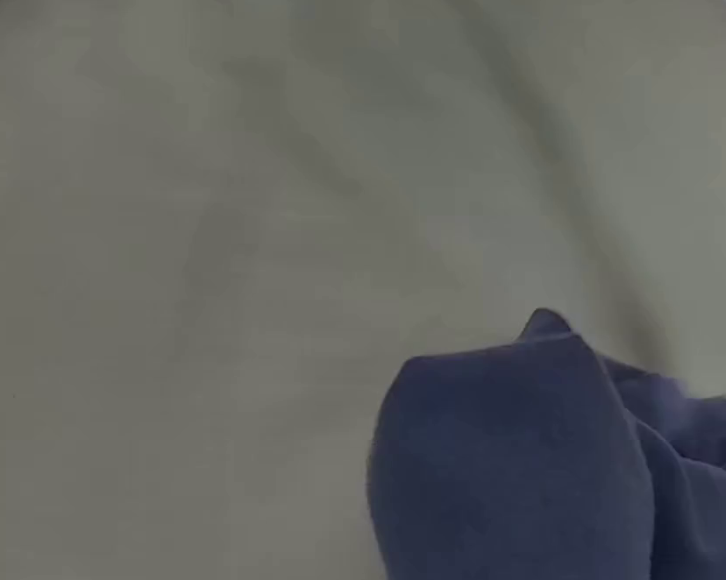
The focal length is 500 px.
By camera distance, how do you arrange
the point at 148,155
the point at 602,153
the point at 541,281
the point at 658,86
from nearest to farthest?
the point at 541,281
the point at 148,155
the point at 602,153
the point at 658,86

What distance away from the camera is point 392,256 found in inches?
8.17

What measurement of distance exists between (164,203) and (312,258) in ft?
0.251

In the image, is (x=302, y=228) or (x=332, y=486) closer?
(x=332, y=486)

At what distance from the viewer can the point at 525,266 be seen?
21.1 centimetres

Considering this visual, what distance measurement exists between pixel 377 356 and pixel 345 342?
13 mm

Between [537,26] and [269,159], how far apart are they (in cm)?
26.6

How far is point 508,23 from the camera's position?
1.187ft

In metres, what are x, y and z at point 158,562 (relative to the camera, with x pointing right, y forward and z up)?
(-0.071, 0.137, -0.077)

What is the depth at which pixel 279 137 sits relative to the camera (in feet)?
0.809

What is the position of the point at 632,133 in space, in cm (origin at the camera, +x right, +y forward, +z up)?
(16.4, 29.2, 11.4)

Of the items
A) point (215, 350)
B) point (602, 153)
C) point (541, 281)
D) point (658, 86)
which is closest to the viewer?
point (215, 350)

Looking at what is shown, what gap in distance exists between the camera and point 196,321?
0.186m

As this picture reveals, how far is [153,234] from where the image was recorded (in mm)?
209

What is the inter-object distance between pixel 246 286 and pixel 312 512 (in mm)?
89

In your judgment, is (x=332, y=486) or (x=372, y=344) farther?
(x=372, y=344)

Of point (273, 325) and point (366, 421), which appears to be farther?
point (273, 325)

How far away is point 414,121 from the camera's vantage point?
0.862ft

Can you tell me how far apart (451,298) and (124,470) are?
136mm

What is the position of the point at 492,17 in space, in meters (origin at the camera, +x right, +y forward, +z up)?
(0.081, 0.363, 0.222)

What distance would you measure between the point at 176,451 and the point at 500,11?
0.388 m

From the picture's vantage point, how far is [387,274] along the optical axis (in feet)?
0.662

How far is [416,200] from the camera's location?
227mm
